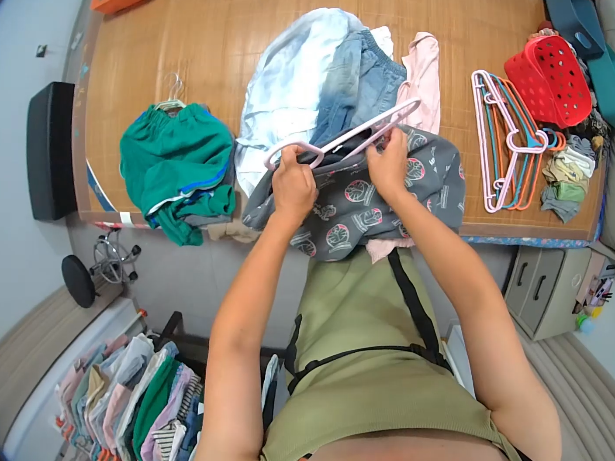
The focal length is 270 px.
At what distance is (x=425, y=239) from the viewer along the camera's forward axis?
0.373 m

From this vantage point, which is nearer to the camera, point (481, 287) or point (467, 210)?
point (481, 287)

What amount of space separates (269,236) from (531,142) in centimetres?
71.5

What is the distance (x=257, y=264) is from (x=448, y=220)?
1.751ft

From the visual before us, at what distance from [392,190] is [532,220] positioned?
0.598 metres

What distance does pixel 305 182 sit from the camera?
1.304ft

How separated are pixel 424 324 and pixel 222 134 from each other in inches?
23.66

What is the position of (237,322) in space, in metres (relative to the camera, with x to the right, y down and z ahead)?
(-0.094, 0.119, 0.327)

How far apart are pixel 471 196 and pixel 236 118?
678mm

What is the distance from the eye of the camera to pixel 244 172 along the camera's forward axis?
667 mm

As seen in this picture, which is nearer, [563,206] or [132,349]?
[563,206]

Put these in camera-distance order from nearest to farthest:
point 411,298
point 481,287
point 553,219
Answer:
point 481,287, point 411,298, point 553,219

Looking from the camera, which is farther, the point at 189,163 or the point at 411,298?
the point at 189,163

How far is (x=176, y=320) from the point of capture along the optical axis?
137.2cm

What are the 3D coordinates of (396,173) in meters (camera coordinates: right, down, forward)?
(0.147, -0.096, 0.423)

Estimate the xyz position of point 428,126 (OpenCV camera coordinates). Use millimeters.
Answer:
(286, -255, 568)

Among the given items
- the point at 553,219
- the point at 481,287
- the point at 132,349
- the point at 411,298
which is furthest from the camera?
the point at 132,349

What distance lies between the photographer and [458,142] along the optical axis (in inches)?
23.89

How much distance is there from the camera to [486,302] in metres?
0.277

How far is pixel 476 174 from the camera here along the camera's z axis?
616 mm

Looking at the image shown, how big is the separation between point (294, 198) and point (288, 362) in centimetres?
27.0

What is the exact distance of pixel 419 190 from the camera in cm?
56.5

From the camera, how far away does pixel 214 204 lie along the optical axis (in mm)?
658
